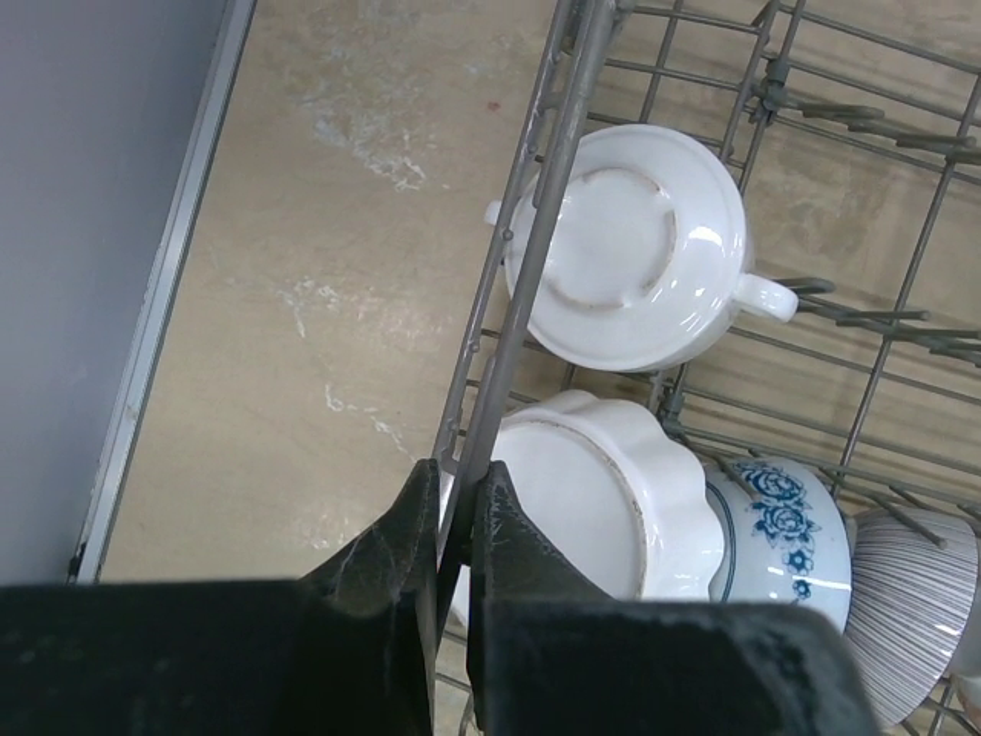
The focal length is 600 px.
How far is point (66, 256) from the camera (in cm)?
31.1
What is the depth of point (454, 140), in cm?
34.8
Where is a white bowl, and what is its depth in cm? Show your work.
Pixel: (788, 555)
Edge pixels: (725, 547), (846, 543)
Apparent size = sqrt((846 - 725)^2 + (547 - 543)^2) = 121 px
Physical size: about 4.8 cm
Distance from the camera = focal length * physical size / apparent size = 600 * 4.8 / 121 = 23.8 cm
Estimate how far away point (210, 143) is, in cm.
35.0
